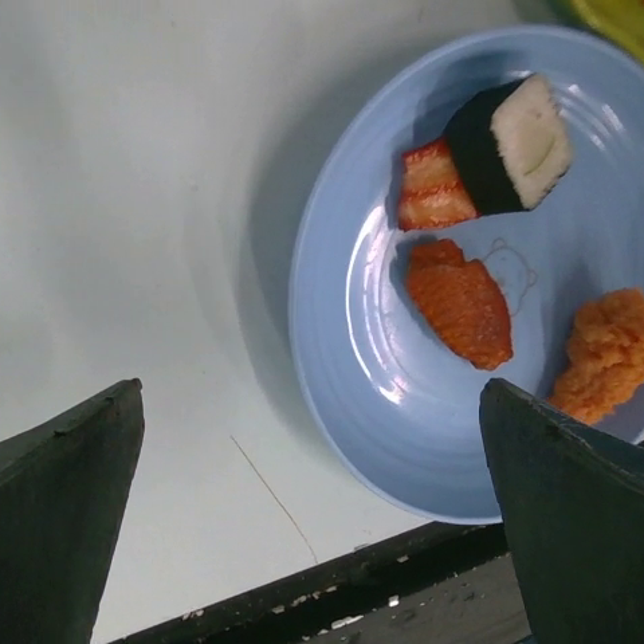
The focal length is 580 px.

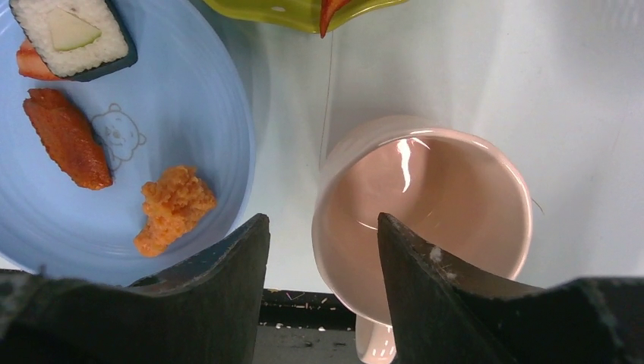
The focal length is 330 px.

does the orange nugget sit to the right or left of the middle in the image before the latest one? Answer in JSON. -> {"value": "right"}
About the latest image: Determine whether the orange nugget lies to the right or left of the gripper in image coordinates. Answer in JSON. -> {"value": "left"}
